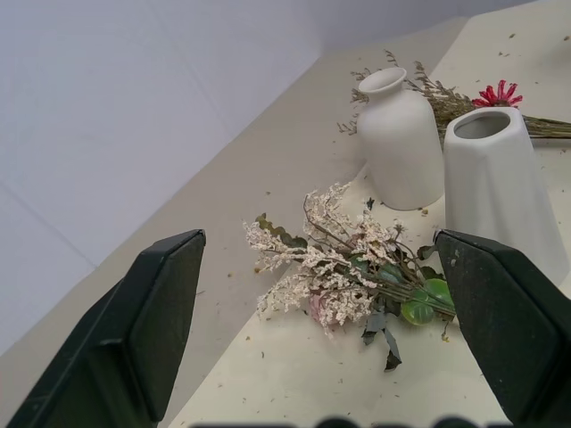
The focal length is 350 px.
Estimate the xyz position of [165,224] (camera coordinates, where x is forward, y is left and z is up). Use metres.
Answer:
(0.640, 0.221, -0.012)

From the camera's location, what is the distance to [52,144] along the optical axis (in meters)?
0.555

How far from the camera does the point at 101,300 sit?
0.067 m

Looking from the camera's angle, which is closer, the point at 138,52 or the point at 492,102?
the point at 492,102

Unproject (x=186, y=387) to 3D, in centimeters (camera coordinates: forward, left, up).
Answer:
(34.4, 9.8, -16.9)

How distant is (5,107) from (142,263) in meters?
0.604

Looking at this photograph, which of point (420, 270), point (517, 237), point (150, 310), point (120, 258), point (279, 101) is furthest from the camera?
point (279, 101)

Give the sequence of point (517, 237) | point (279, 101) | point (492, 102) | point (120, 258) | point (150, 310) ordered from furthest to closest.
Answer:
point (279, 101) → point (120, 258) → point (492, 102) → point (517, 237) → point (150, 310)

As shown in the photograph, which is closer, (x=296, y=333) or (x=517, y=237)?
(x=517, y=237)

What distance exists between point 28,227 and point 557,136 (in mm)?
712

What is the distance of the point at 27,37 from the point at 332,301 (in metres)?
0.596

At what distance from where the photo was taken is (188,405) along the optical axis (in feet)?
1.076

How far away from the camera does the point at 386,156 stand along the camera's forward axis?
34.6 centimetres

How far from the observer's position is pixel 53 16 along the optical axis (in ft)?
1.758

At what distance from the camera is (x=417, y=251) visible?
339mm

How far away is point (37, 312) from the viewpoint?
569 millimetres

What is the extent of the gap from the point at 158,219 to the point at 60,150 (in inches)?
7.83

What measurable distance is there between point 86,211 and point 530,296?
66.7cm

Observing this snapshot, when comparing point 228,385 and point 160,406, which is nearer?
point 160,406

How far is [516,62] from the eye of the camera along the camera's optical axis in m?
0.509

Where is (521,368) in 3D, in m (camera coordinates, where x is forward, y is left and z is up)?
(0.067, -0.046, -0.030)

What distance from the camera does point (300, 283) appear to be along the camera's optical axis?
29.2 cm

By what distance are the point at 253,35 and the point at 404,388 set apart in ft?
2.665
